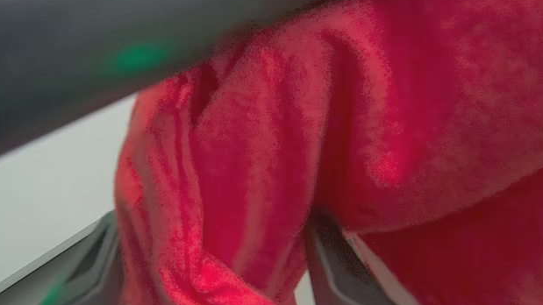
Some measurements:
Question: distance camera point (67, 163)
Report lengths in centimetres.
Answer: The depth is 63.1 centimetres.

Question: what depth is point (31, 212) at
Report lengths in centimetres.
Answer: I'd say 60.0 centimetres.

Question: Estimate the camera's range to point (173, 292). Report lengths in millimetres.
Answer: The depth is 82 millimetres.

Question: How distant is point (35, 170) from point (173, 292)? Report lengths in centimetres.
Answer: Looks like 59.9 centimetres.

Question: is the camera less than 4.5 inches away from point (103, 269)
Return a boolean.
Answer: True

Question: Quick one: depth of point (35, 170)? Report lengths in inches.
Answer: 23.1 inches.

